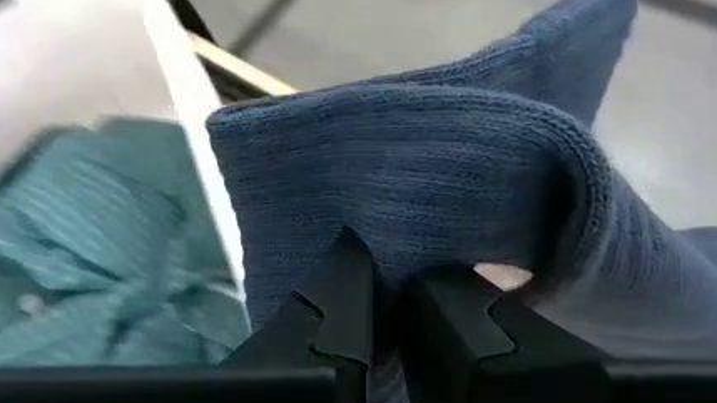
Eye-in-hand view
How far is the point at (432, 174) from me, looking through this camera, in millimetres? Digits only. 92
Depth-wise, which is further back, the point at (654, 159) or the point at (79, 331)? point at (654, 159)
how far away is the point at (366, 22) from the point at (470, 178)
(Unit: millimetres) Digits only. 1646
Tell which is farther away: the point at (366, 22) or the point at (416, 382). point at (366, 22)
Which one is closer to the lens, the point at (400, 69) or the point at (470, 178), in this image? point at (470, 178)
